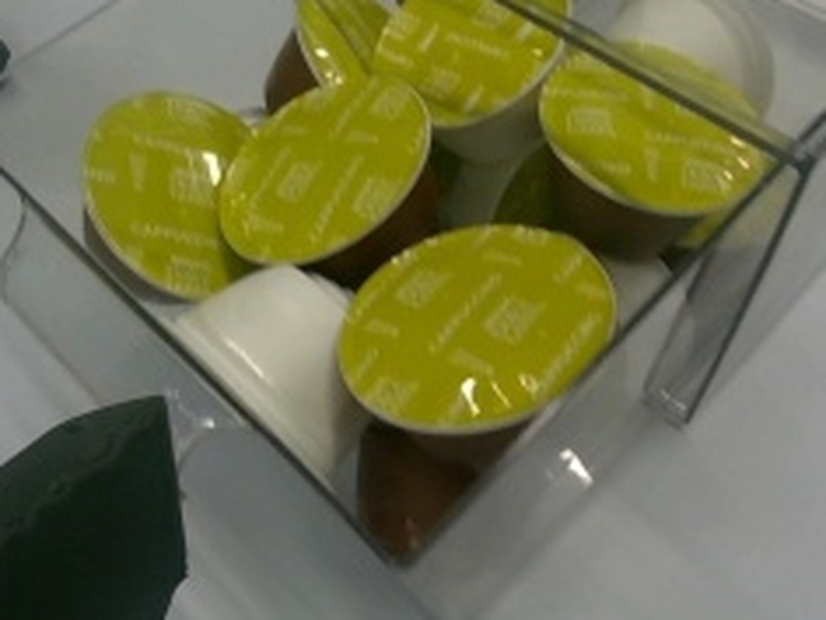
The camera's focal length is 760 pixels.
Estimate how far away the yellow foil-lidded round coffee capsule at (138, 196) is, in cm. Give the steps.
Actual span ≈ 2.8 cm
Opposite edges: (85, 196), (215, 196)
Span in the image = 215 - 85 = 130 px
Depth = focal length × actual span / span in the image = 760 × 2.8 / 130 = 16.4 cm
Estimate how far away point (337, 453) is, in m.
0.148
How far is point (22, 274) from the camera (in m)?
0.265
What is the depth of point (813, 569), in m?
0.208
